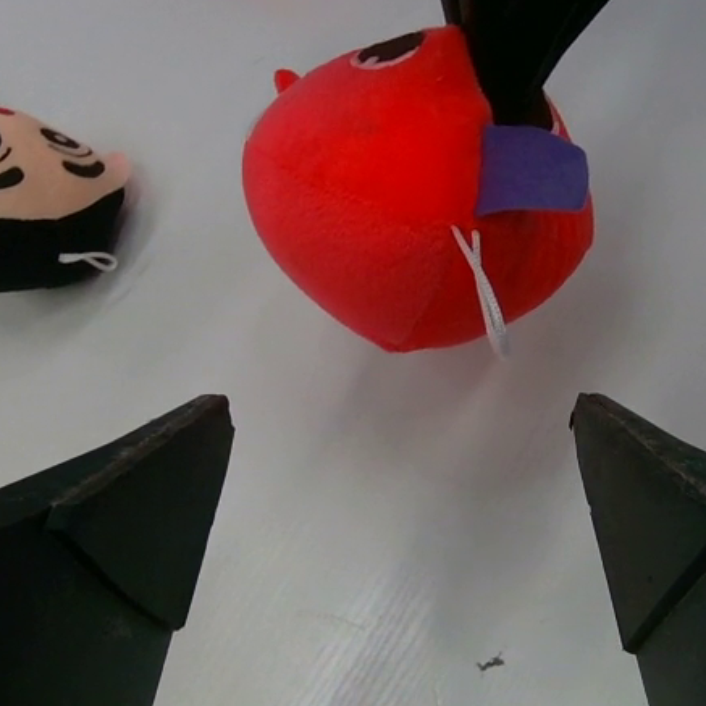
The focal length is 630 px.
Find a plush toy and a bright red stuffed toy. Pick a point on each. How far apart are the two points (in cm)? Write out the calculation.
Plush toy: at (13, 205), depth: about 32.5 cm
Bright red stuffed toy: at (416, 173), depth: about 16.2 cm
Offset in the image plane: about 21.3 cm
Depth offset = 32.5 - 16.2 = 16.3 cm
Distance = sqrt(offset in the image plane^2 + depth offset^2) = sqrt(21.3^2 + 16.3^2) = 26.8 cm
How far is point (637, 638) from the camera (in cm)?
10.9
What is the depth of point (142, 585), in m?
0.105
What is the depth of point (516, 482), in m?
0.316
